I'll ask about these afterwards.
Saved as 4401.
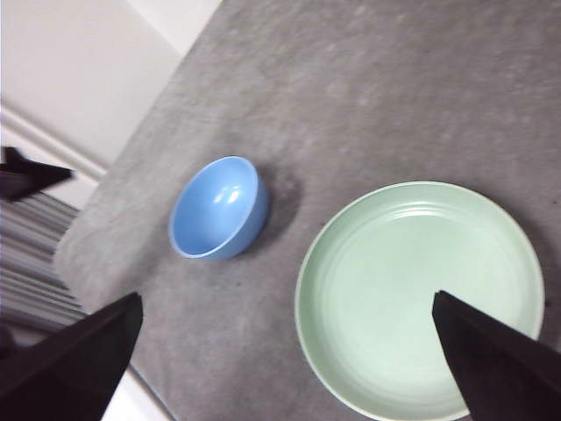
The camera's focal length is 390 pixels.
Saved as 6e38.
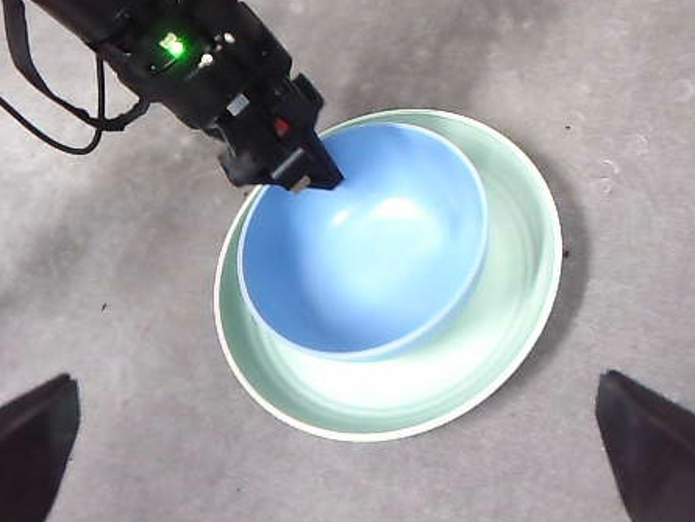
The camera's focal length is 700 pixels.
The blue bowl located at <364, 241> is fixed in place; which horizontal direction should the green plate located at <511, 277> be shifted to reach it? Left.
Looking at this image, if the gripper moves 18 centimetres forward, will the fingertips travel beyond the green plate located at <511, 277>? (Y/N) N.
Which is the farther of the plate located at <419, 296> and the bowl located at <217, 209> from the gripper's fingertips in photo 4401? The bowl.
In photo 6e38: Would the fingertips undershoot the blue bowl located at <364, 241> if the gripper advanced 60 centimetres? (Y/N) N.
